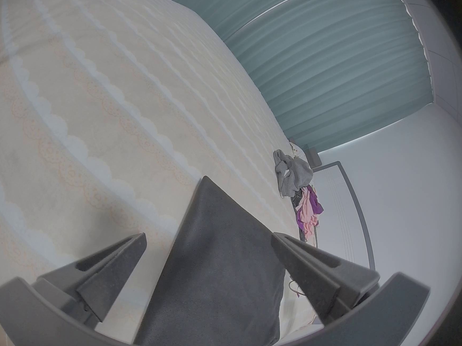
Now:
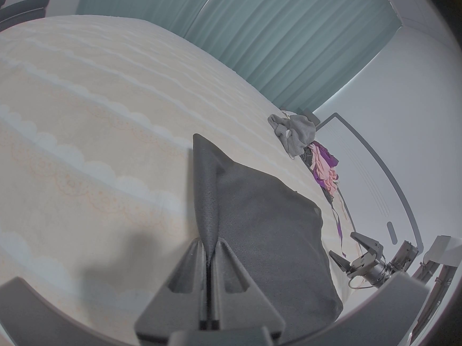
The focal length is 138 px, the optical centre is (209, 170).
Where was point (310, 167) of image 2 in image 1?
[295, 208]
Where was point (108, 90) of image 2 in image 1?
[142, 100]
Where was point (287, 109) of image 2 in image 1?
[295, 142]
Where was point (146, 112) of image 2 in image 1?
[171, 135]
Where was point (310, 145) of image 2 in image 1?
[303, 188]
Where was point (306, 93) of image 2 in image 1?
[318, 134]
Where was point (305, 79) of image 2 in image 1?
[322, 120]
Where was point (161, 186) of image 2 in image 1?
[168, 212]
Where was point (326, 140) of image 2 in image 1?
[320, 183]
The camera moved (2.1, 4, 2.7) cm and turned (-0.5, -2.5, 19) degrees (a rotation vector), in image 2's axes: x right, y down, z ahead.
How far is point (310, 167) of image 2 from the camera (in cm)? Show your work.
Match in image 1: (295, 208)
Lens distortion: too large to triangulate
Estimated depth ≈ 53.4 cm
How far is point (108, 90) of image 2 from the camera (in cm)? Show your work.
Match in image 1: (142, 100)
Lens distortion: too large to triangulate
Estimated depth ≈ 13.2 cm
